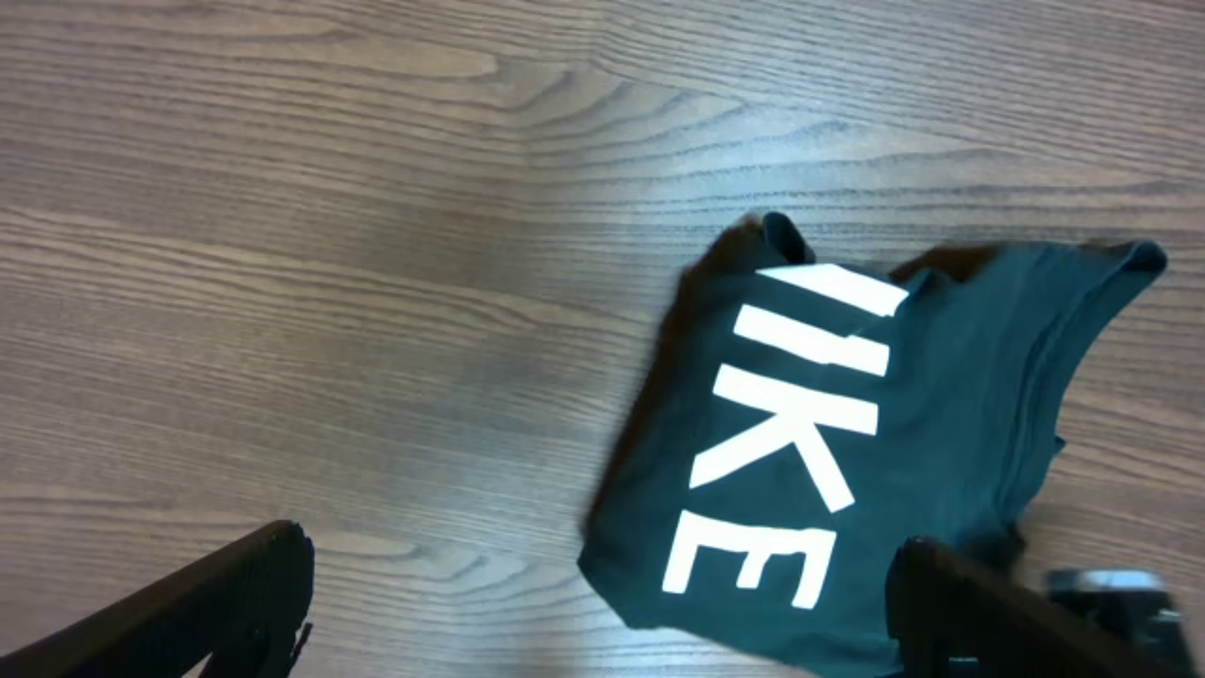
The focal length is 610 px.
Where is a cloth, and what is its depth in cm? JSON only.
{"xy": [838, 432], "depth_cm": 30.1}
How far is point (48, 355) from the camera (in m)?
0.350
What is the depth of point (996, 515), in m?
0.351
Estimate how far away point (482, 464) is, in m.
0.362
